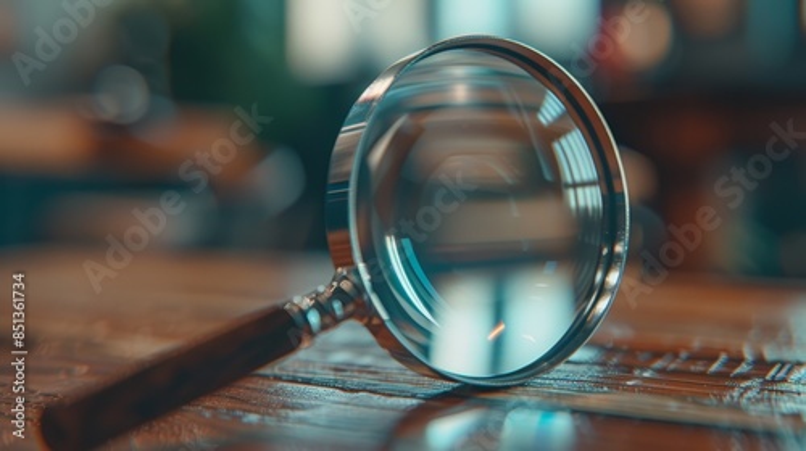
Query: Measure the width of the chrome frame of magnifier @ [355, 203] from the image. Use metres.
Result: 0.076 m.
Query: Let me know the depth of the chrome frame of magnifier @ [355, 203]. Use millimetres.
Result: 273 mm.
